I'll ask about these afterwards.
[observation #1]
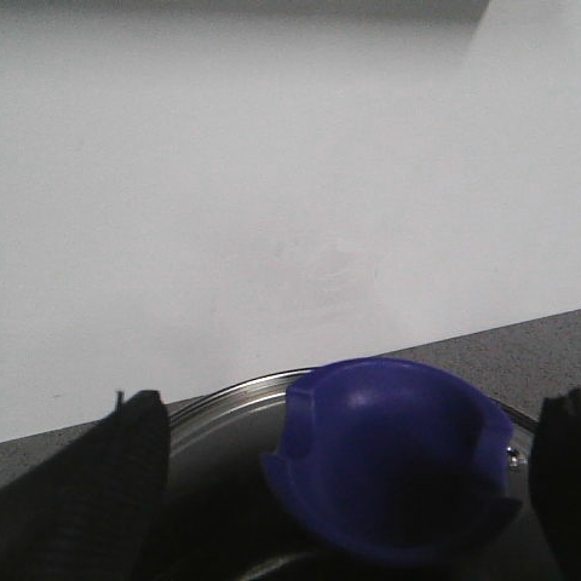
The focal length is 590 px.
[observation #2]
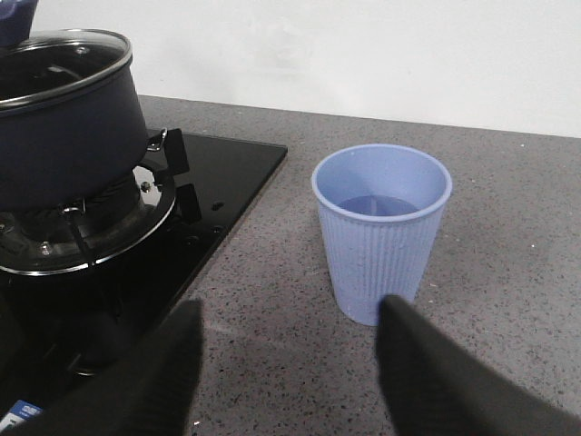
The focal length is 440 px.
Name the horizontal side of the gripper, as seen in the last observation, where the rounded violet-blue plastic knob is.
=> left
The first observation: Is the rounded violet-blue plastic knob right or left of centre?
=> right
